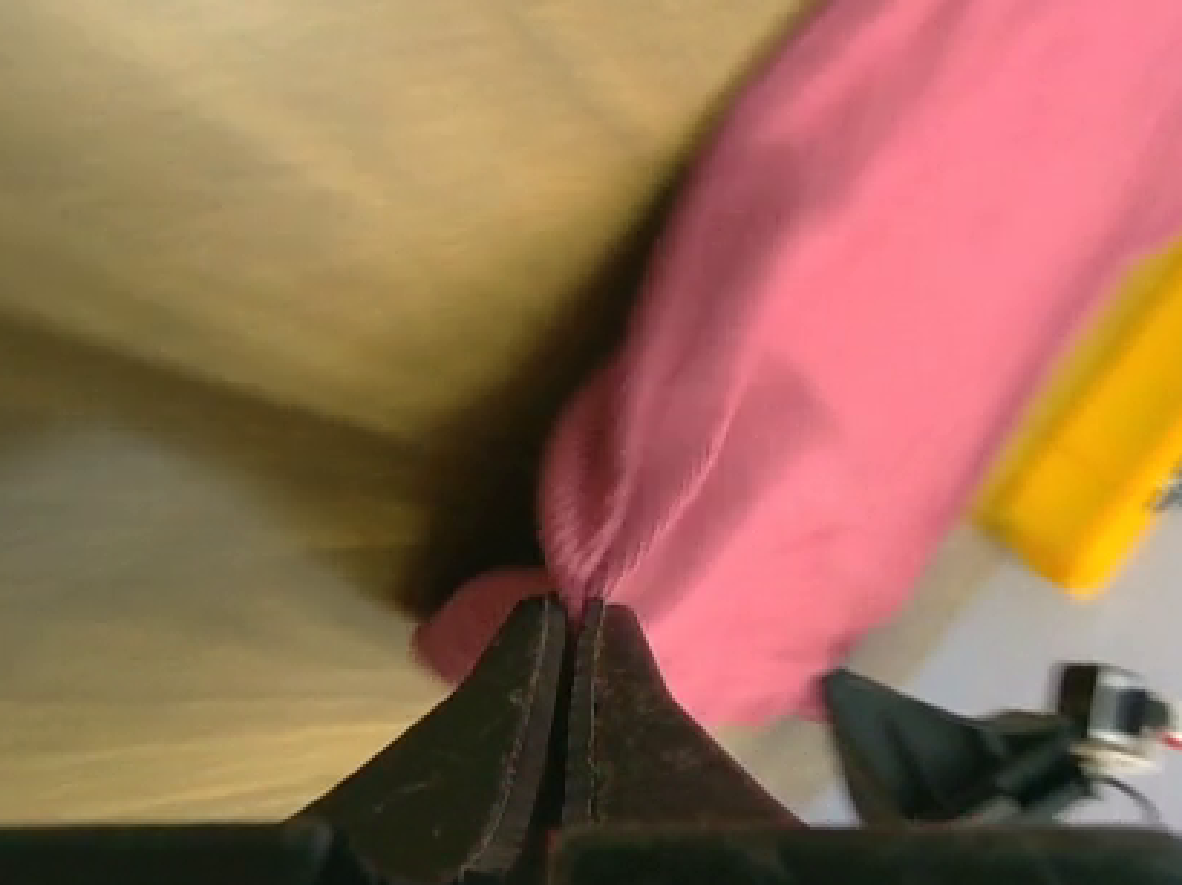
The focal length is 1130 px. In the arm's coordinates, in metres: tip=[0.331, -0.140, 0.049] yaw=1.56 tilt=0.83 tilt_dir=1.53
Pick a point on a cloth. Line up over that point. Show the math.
Cloth: at (1039, 79)
Going straight down, the gripper lands at: (383, 469)
Error right in the picture ≈ 0.182 m
Error up in the picture ≈ -0.016 m (measured parallel to the ground, though from here the point appears above the landing spot)
Picture right, in the arm's axes = (cos(yaw), sin(yaw)) = (cos(1.56), sin(1.56)) = (0.011, 1.000)
Picture up, in the arm's axes = (-sin(yaw), cos(yaw)) = (-1.000, 0.011)
Move = error right · picture right + error up · picture up = 0.182 · (0.011, 1.000) + (-0.016) · (-1.000, 0.011) = (0.018, 0.182) m
New position = tip + move = (0.331, -0.140) + (0.018, 0.182) = (0.349, 0.042) m
Distance to move = √(0.018² + 0.182²) = 0.183 m
Already lined up (within 0.02 m)? 0.183 ≥ 0.02, so no
